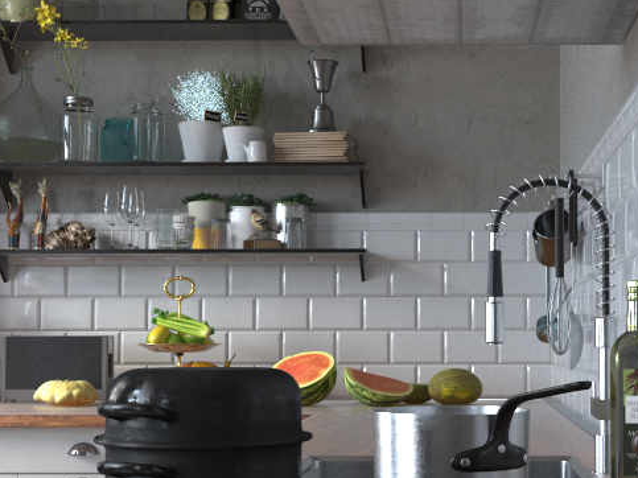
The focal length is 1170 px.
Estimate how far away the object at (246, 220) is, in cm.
413.5
